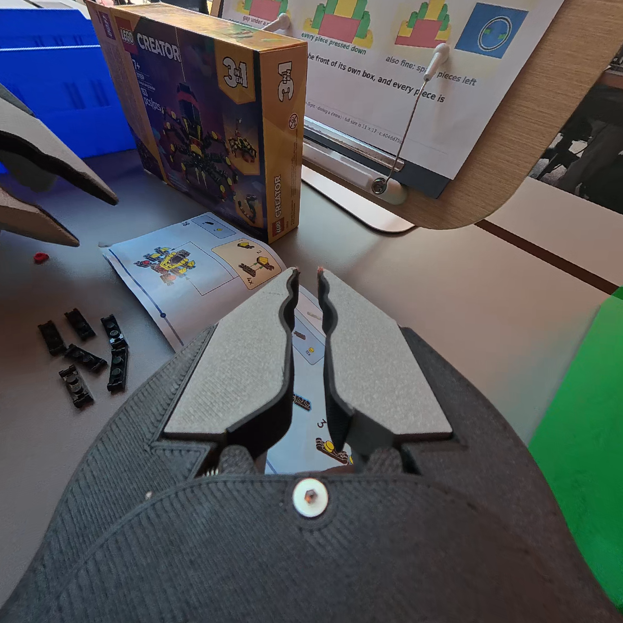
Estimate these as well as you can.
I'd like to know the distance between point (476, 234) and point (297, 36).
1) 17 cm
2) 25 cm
2) 25 cm

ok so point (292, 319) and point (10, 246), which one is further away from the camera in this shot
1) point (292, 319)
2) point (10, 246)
2) point (10, 246)

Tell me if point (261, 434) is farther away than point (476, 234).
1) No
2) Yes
1) No

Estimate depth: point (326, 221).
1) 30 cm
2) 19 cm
1) 30 cm

